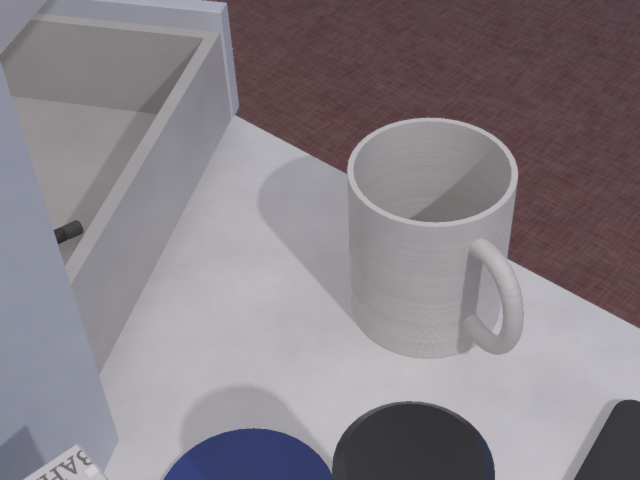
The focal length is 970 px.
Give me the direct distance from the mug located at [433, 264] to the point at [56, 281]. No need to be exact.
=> 7 inches.
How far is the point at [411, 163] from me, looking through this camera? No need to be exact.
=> 21 inches.
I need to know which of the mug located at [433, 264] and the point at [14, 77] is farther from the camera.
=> The point at [14, 77].
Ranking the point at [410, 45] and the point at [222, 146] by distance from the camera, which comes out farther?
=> The point at [410, 45].
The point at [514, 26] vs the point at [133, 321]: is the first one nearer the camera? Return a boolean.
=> False
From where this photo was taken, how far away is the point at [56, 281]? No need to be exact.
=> 16 inches.
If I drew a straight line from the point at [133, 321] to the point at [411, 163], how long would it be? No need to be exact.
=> 7 inches.
